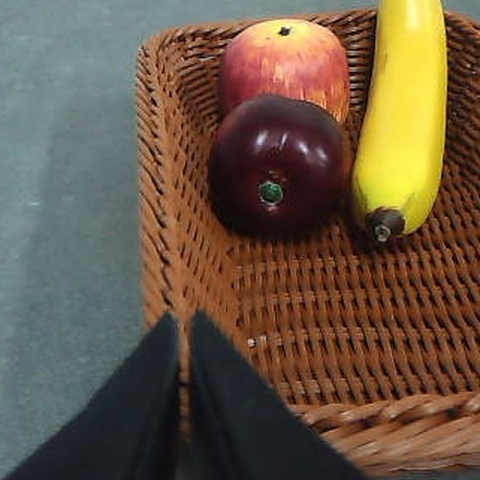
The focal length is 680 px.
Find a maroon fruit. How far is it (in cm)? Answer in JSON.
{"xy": [281, 157], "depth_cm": 29.0}
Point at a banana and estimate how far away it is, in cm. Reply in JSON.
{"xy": [398, 168], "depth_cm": 29.1}
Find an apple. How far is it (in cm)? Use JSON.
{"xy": [287, 57], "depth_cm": 33.2}
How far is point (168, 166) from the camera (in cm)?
27.3
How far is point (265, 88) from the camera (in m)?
0.330
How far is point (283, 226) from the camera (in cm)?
30.2
